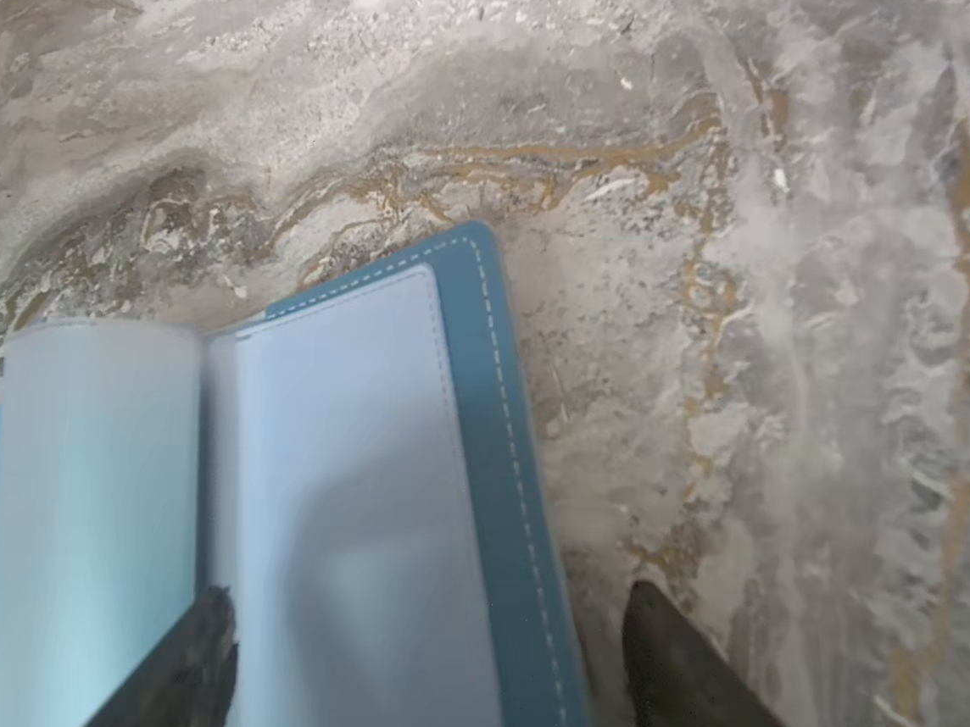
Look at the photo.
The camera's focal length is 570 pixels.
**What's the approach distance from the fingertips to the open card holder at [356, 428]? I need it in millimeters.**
23

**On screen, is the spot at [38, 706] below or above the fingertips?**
below

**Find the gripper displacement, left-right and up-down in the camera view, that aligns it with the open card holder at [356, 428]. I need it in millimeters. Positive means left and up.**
[+12, +18]

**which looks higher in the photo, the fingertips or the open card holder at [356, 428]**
the open card holder at [356, 428]

